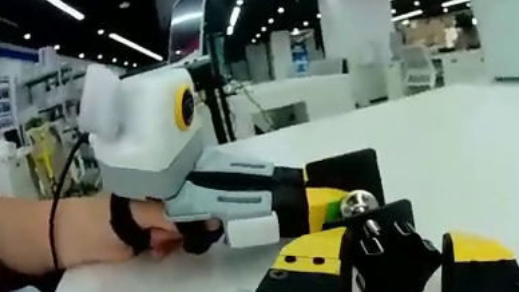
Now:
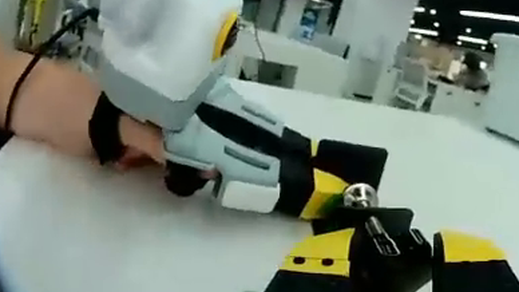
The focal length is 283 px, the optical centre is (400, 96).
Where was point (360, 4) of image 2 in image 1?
[337, 18]
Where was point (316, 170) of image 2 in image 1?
[310, 190]
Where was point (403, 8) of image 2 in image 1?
[378, 3]
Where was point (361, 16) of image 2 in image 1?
[343, 29]
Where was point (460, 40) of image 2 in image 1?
[445, 7]
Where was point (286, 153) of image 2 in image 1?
[278, 185]
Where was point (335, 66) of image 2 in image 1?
[337, 84]
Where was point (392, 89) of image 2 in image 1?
[401, 80]
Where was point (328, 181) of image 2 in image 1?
[318, 200]
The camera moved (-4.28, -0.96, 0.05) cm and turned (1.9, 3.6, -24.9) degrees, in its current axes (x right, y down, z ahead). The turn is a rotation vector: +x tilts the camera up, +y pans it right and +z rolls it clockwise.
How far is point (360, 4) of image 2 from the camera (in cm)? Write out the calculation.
Match in image 1: (337, 18)
Lens distortion: small
With the camera's turn undone = (337, 18) rotated by (-1.9, -3.6, 24.9) degrees = (356, 4)
Shift in x = 356 − 360 = -4 px, too small to triangulate
Depth ≈ 457.4 cm
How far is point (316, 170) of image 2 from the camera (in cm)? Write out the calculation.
Match in image 1: (310, 190)
Lens distortion: too large to triangulate
Depth ≈ 16.2 cm
